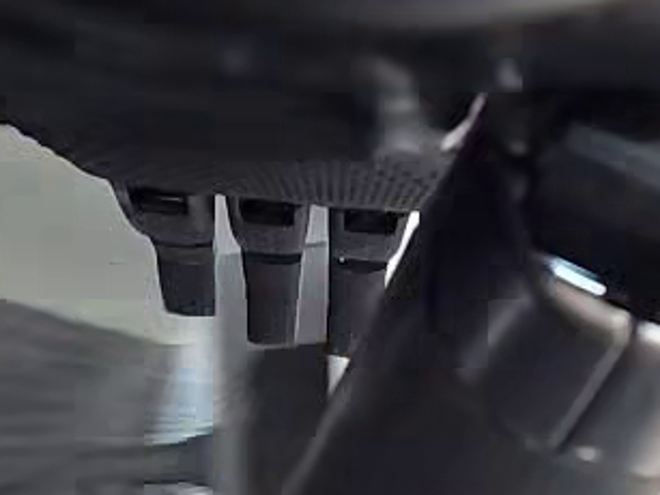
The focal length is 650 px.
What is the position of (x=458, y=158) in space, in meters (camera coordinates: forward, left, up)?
(0.063, -0.012, 0.008)

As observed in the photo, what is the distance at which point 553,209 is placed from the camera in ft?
0.187

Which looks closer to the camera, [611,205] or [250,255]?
[611,205]

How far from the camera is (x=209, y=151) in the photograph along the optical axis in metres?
0.073

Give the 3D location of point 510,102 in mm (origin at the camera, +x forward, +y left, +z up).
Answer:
(60, -16, 12)

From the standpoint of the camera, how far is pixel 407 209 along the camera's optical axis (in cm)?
9.3

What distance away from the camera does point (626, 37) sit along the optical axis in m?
0.051

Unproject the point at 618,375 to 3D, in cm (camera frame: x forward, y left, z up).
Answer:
(5.0, -2.3, -1.0)

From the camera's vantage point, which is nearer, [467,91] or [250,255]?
[467,91]

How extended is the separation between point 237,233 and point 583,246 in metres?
0.093

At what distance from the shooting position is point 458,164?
0.063 m

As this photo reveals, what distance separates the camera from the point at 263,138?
0.068 meters

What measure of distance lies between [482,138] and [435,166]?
0.010 metres

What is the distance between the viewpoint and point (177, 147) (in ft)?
0.240

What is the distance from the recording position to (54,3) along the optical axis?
5.4 cm

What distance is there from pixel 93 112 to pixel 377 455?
4.2 centimetres

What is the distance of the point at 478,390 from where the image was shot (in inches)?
2.16
